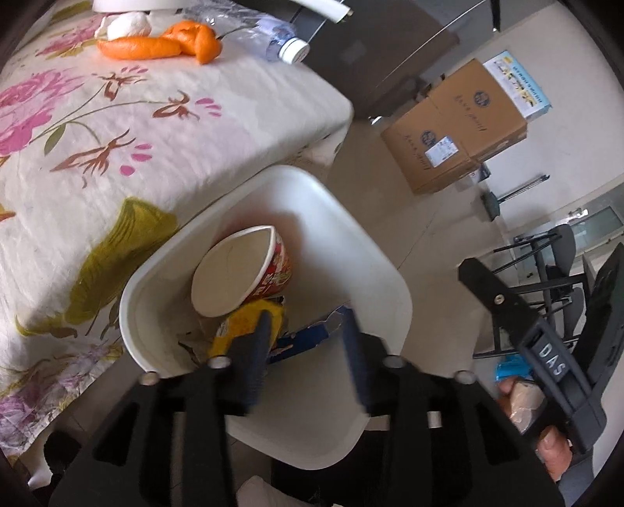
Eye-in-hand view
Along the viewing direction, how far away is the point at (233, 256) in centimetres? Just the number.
23.4
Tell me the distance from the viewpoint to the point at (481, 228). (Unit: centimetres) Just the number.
145.7
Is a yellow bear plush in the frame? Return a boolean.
false
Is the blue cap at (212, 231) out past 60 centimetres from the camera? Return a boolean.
not in view
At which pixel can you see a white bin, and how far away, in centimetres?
(390, 281), 25.9 centimetres
